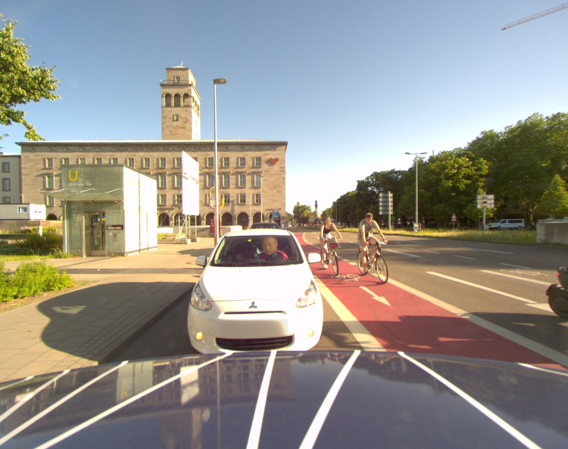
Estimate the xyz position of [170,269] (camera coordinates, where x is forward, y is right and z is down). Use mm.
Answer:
(8535, -4039, 1596)

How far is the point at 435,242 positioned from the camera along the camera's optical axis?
58.7 feet

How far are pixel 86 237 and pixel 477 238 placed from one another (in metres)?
23.2

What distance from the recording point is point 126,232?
36.7 ft

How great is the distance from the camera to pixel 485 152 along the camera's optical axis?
63.5 m

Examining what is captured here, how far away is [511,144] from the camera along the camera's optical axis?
58914 millimetres

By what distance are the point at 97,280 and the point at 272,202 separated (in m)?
49.8

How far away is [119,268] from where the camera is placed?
874 centimetres

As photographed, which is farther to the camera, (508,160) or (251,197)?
(508,160)

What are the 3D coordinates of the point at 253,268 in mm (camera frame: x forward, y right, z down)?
(4402, -567, 780)

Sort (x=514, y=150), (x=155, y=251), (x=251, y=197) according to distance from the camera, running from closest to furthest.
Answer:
(x=155, y=251) < (x=251, y=197) < (x=514, y=150)

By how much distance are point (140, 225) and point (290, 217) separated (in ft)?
150

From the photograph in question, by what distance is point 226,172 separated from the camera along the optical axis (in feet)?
181

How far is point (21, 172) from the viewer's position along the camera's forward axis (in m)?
56.0

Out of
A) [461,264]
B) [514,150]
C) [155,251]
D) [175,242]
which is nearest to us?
[461,264]

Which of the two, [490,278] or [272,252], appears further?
[490,278]

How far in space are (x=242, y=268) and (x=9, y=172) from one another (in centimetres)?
8291

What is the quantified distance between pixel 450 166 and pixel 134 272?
199ft

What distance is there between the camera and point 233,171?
55.4m

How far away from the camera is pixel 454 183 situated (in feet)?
169

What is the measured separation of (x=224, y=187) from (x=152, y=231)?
141 ft

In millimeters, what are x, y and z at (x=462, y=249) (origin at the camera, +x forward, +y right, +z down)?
(13440, 9312, 1324)

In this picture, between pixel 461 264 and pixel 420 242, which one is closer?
pixel 461 264
